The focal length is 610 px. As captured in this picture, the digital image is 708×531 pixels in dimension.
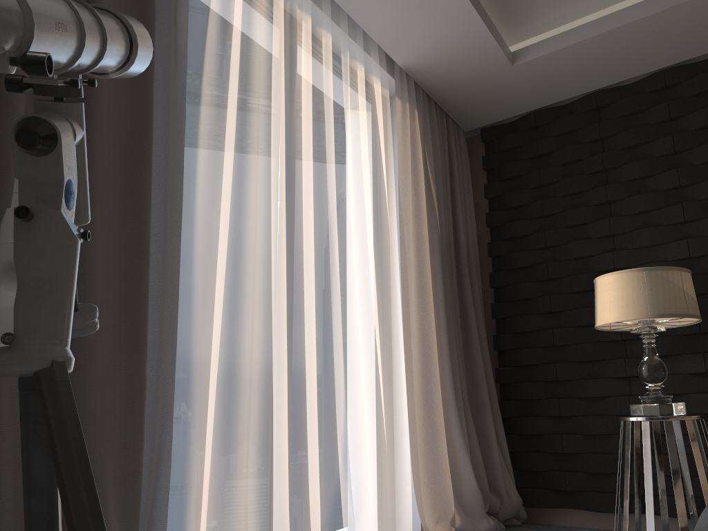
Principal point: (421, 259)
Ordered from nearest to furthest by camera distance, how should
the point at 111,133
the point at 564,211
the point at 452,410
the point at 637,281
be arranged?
the point at 111,133 < the point at 637,281 < the point at 452,410 < the point at 564,211

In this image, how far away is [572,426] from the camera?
343 centimetres

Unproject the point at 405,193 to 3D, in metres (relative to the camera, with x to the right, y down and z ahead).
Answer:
(-0.08, -0.35, 3.21)

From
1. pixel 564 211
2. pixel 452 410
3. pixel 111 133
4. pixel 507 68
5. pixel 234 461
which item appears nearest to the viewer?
pixel 111 133

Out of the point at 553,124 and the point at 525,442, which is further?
the point at 553,124

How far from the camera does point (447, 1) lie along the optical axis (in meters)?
2.82

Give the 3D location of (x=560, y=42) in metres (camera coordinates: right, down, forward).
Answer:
(0.74, -1.15, 3.23)

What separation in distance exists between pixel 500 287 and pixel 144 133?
8.57 ft

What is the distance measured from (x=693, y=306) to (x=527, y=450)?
1.41 meters

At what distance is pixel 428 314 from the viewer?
3.16 m

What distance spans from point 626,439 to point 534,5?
218 centimetres

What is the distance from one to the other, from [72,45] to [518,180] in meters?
3.35

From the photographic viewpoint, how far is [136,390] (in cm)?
142

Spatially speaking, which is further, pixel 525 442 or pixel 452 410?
pixel 525 442

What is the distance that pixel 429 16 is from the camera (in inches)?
115

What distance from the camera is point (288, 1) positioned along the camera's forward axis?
252 cm

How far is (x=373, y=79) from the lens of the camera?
3085 mm

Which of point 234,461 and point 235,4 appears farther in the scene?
point 235,4

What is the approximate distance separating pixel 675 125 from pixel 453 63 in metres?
1.28

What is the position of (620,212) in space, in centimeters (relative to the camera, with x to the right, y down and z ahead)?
(114, -27, 348)

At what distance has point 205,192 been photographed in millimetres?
1948

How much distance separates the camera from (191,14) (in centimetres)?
199

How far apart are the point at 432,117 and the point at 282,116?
1540mm
